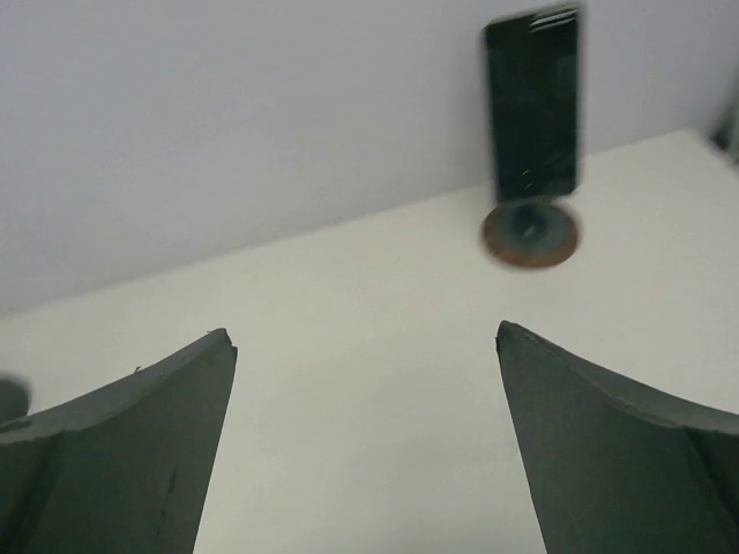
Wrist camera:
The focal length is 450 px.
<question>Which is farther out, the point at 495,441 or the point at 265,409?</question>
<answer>The point at 265,409</answer>
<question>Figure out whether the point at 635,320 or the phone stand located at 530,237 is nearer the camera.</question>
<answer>The point at 635,320</answer>
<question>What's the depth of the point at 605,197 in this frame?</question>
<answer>~0.454 m</answer>
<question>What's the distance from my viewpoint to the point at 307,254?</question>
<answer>~0.505 m</answer>
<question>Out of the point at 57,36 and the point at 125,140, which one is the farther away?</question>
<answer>The point at 125,140</answer>
